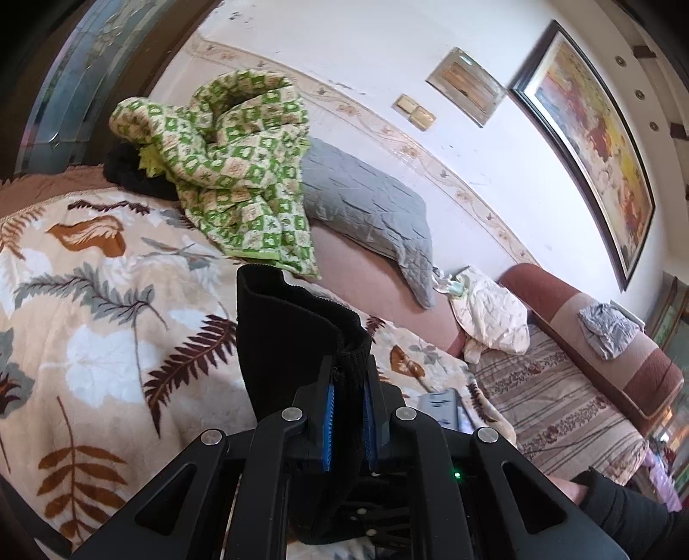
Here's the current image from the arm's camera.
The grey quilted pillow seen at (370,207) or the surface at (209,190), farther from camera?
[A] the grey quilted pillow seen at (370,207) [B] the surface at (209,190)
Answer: A
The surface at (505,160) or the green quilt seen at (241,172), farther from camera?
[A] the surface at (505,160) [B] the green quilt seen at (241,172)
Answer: A
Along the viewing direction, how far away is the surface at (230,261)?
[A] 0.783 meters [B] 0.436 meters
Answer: B
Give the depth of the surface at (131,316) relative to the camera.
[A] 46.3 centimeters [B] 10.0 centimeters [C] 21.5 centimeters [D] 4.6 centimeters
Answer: C
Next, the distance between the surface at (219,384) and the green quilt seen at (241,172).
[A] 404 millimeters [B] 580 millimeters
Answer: A
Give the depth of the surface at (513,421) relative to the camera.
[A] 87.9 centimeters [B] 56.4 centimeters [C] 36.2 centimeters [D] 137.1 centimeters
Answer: B
